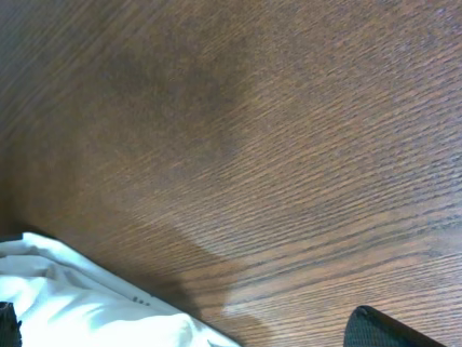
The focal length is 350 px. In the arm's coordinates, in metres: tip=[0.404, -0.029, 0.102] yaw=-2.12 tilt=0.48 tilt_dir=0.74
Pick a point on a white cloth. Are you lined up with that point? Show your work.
White cloth: pixel (105, 341)
Spot straight below the gripper: (274, 204)
Gap right in the picture ≈ -0.090 m
Gap up in the picture ≈ -0.094 m
Picture right, in the arm's axes = (cos(yaw), sin(yaw)) = (cos(-2.12), sin(-2.12)) = (-0.522, -0.853)
Picture up, in the arm's axes = (-sin(yaw), cos(yaw)) = (0.853, -0.522)
Move = gap right · picture right + gap up · picture up = -0.090 · (-0.522, -0.853) + (-0.094) · (0.853, -0.522) = (-0.033, 0.126) m
New position = tip + move = (0.404, -0.029) + (-0.033, 0.126) = (0.371, 0.097) m
Length of the move = √((-0.033)² + 0.126²) = 0.130 m
Lined up (within 0.02 m)? 0.130 ≥ 0.02, so no
